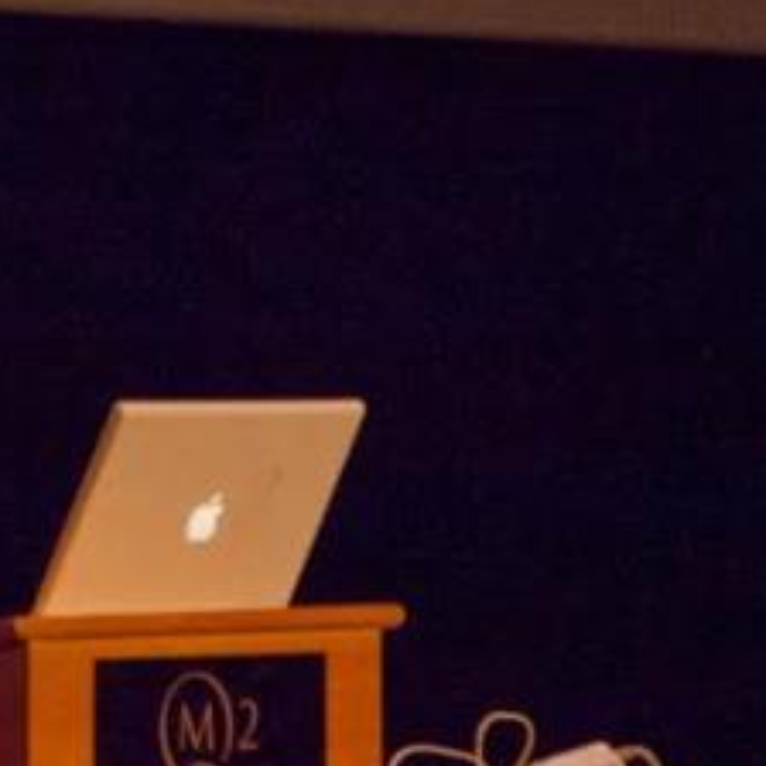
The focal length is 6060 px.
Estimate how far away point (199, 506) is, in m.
4.83
